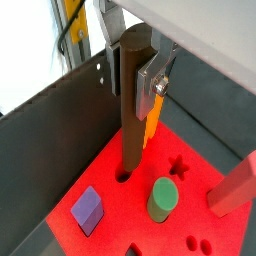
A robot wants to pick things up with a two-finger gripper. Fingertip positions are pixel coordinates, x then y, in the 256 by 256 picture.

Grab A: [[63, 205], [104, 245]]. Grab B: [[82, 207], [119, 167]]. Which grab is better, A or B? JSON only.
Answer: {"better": "A", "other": "finger_hits_object"}

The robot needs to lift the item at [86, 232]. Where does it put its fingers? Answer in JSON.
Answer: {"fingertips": [[67, 238], [109, 192]]}

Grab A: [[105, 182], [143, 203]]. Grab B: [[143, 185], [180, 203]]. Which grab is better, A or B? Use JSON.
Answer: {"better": "B", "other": "finger_hits_object"}

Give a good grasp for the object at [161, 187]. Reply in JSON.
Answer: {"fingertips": [[145, 185], [176, 220]]}

